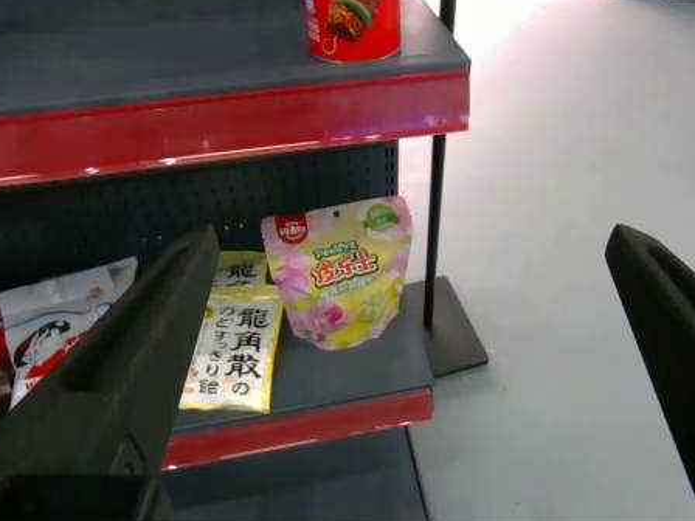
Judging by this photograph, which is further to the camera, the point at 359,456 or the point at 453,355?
the point at 453,355

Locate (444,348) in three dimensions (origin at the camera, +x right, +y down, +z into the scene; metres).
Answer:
(0.246, 0.223, 1.295)

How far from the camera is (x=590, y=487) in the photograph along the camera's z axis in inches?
42.09

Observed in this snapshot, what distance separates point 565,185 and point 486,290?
605mm

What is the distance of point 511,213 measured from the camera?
5.554 ft

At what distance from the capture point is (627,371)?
1256mm

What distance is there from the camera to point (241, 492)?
0.979 m

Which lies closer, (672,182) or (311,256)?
(311,256)

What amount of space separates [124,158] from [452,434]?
102.3cm

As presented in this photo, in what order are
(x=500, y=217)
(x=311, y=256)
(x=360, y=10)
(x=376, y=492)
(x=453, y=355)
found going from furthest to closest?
(x=500, y=217)
(x=453, y=355)
(x=376, y=492)
(x=311, y=256)
(x=360, y=10)

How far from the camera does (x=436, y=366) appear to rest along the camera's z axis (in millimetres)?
1263

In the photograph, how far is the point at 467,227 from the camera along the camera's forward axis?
165.4cm

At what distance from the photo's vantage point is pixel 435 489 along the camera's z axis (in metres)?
1.082

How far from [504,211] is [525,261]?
0.756 ft

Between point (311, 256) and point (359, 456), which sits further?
point (359, 456)

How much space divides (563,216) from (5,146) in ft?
5.355

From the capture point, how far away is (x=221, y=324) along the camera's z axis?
71.6 centimetres

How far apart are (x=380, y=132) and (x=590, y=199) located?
1.598 meters

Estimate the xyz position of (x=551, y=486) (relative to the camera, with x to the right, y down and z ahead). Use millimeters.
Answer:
(434, 481, 1076)

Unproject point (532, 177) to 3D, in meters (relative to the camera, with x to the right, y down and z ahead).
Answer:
(0.665, -0.297, 1.820)

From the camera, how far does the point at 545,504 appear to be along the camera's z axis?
3.440ft

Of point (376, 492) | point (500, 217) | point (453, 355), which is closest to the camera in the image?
point (376, 492)

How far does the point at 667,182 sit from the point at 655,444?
1.051 metres
